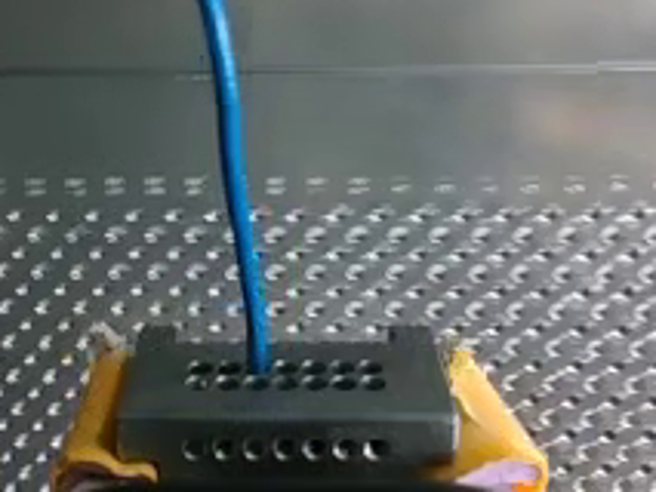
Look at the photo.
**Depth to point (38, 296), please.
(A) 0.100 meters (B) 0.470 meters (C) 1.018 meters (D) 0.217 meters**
B

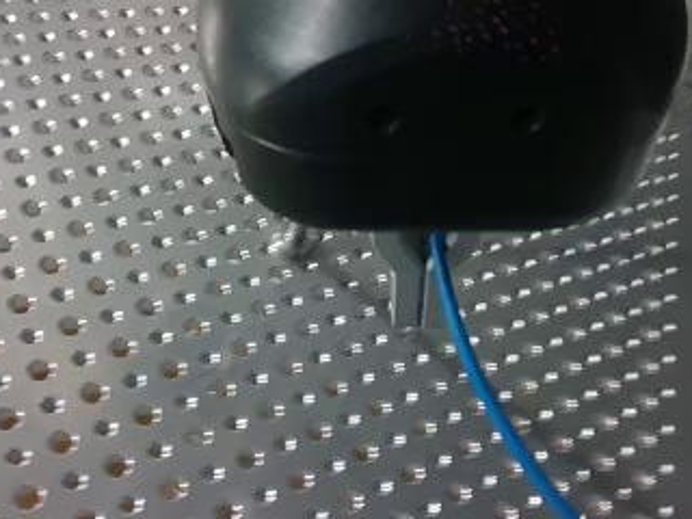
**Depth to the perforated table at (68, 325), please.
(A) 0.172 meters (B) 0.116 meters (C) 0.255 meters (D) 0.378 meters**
C

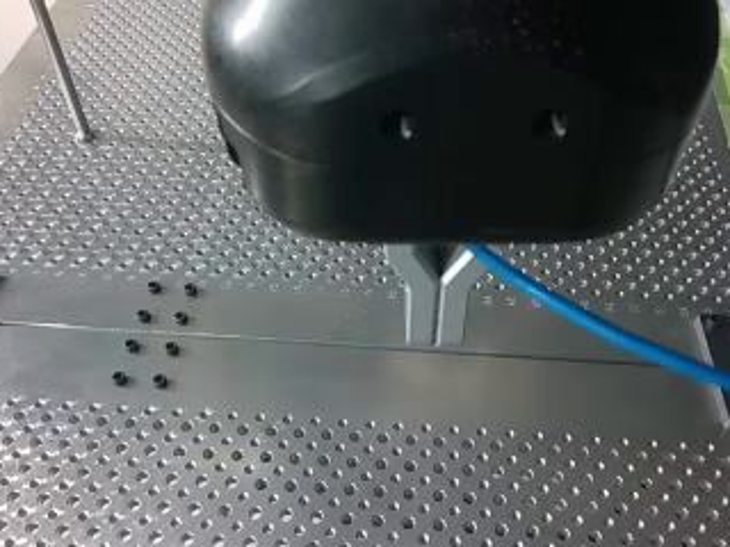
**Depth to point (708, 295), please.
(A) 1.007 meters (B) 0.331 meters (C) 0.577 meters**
C

